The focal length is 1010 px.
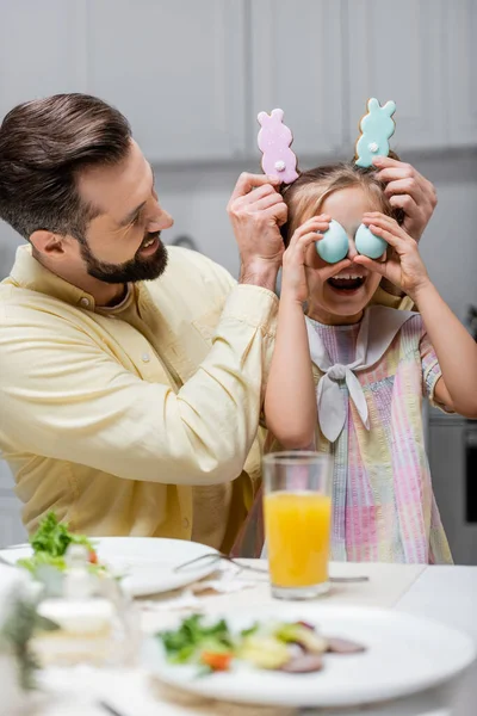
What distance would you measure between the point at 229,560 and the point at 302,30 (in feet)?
8.07

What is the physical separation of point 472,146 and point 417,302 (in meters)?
1.77

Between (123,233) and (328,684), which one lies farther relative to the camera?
(123,233)

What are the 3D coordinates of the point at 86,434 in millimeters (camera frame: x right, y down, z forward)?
(-216, 109, 1431)

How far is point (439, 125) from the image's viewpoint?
313 centimetres

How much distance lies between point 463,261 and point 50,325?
1.92m

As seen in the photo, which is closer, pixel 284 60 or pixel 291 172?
pixel 291 172

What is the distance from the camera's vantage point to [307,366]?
57.9 inches

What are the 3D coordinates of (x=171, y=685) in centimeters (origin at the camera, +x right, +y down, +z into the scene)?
(-5, 25, 77)

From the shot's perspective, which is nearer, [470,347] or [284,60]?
[470,347]

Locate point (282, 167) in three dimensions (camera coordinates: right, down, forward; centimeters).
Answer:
(7, -30, 160)

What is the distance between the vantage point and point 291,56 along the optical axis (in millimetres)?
3270

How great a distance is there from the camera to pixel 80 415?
144 cm

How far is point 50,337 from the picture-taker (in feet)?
4.87

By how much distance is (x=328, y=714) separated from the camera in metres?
0.73

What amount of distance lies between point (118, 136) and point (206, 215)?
1878 millimetres

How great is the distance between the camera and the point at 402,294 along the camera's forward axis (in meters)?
1.75

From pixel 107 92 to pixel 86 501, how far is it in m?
2.18

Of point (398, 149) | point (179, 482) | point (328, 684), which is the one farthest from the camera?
point (398, 149)

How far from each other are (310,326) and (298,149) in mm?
1712

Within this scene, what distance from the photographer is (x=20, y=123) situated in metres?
1.51

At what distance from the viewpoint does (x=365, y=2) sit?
3.18 m

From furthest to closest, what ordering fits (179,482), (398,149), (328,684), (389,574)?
(398,149) > (179,482) > (389,574) > (328,684)
